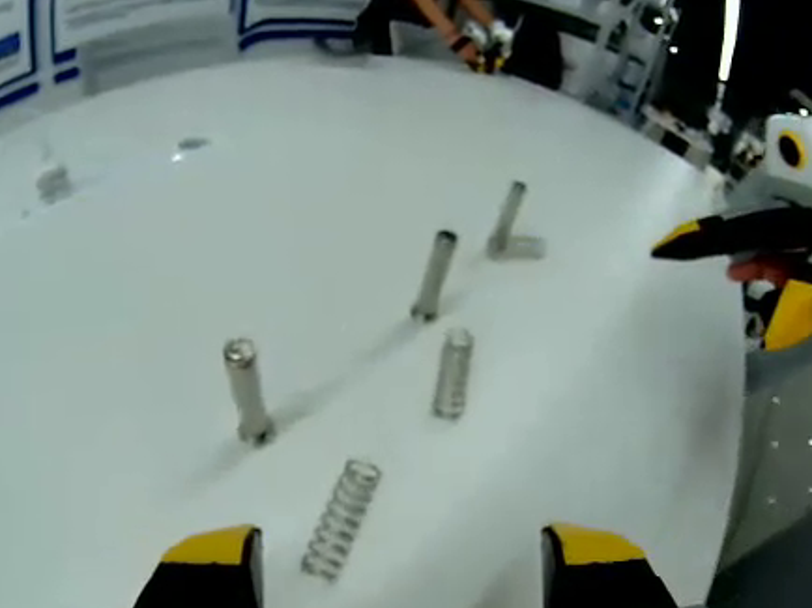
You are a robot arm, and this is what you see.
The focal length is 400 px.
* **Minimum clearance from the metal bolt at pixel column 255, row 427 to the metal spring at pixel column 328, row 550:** 3.5 cm
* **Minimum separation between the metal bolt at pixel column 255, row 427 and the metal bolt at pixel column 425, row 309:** 10.9 cm
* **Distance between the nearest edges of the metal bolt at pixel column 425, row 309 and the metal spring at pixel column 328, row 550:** 9.9 cm
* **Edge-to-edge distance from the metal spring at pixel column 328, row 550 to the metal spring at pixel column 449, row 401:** 4.2 cm
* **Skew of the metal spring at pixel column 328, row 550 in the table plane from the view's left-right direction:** 72 deg
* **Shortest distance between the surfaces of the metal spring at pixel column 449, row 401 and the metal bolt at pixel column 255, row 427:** 7.6 cm
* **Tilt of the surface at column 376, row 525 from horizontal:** 0 deg
